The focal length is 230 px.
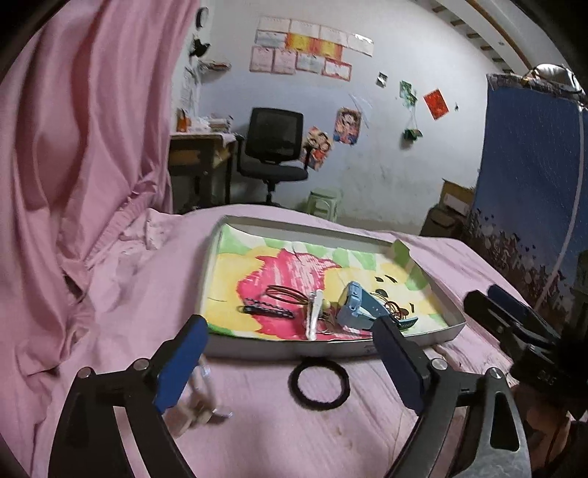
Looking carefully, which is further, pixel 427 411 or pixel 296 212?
pixel 296 212

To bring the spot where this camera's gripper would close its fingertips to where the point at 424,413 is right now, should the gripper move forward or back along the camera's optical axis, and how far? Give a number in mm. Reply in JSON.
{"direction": "back", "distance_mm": 85}

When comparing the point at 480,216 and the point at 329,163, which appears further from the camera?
the point at 329,163

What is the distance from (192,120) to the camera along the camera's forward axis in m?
1.261

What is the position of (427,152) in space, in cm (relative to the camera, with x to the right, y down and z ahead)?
(159.3, -120.7, 206.1)

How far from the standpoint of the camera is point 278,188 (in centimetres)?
207.6

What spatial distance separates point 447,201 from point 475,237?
0.468m

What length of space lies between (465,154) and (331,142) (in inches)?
77.01

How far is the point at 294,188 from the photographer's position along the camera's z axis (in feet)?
6.904

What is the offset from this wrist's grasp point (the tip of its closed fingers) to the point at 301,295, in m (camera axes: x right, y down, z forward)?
(0.015, 0.014, 0.146)

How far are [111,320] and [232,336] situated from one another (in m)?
0.152

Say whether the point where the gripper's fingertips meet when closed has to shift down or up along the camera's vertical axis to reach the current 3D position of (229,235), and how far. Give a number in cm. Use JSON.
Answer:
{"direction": "up", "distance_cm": 6.8}

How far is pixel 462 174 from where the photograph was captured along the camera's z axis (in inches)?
88.34

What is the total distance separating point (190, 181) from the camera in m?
1.817

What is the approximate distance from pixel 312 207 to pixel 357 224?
70.7cm

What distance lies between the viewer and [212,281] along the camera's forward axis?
10.17 inches

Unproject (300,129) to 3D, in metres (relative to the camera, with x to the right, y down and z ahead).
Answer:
(0.081, -1.054, 1.667)

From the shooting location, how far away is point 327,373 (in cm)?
18.3

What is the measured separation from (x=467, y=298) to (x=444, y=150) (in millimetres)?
2930

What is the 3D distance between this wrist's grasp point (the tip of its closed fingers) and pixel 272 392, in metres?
0.079

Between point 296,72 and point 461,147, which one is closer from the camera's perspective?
point 296,72

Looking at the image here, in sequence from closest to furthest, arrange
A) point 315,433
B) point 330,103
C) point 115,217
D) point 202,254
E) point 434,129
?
1. point 315,433
2. point 202,254
3. point 115,217
4. point 330,103
5. point 434,129

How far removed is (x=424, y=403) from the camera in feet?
0.172

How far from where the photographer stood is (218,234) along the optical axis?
1.091 feet

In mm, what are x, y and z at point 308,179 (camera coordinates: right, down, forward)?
(179, -740, 2084)

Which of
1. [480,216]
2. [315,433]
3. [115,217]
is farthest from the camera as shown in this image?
[480,216]

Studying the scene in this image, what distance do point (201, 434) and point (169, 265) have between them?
0.735 feet
